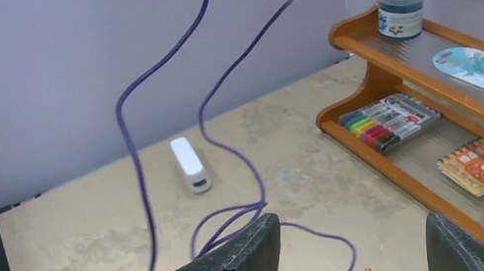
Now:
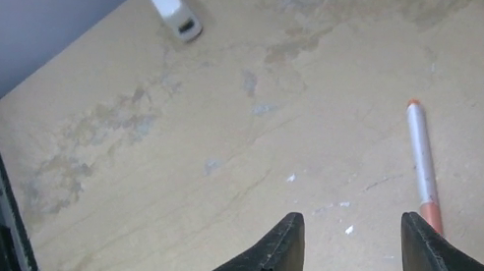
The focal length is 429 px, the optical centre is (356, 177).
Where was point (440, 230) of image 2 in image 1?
out of view
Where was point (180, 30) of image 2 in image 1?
[194, 184]
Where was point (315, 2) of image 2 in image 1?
[301, 184]
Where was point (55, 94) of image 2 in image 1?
[70, 214]
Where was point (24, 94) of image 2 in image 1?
[37, 208]
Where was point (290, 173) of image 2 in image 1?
out of view
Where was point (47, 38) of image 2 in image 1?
[66, 164]
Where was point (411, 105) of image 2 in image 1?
out of view
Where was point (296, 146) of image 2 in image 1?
out of view
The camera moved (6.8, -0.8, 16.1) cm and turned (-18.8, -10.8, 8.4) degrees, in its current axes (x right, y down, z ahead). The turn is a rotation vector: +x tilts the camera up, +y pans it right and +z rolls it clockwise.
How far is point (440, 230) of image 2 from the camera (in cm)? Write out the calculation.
Match in image 1: out of view, so can't triangulate
Depth: about 29.1 cm
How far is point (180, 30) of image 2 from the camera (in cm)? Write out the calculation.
Match in image 1: (194, 184)
Lens distortion: small
Corrected for the turn = (194, 184) rotated by (18.8, 10.8, -8.4) degrees = (269, 60)
Disparity in x = 269 - 180 = 89 px
Pixels from centre = 269 - 356 = -87 px
Depth = (focal length * move right - pixels from centre * move ahead) / disparity = (429 * 6.8 - (-87) * 16.1) / 89 = (2917.2 - (-1400.7)) / 89 = 4317.9 / 89 = 48.5 cm
